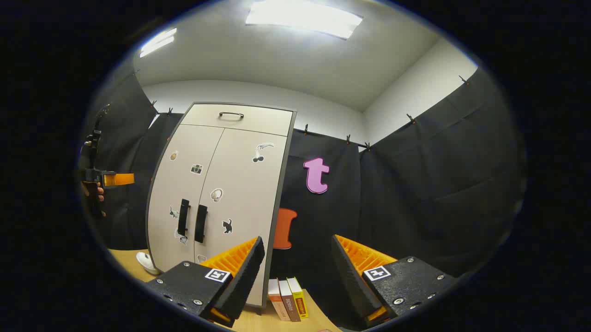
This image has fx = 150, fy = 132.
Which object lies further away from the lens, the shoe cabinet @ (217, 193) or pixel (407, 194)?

pixel (407, 194)

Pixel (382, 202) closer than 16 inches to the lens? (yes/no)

no

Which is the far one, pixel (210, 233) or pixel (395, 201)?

pixel (395, 201)

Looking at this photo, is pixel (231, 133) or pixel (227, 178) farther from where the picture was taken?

pixel (231, 133)

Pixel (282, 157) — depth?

21.1 inches

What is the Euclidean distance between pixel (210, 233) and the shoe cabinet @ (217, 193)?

6.2 inches

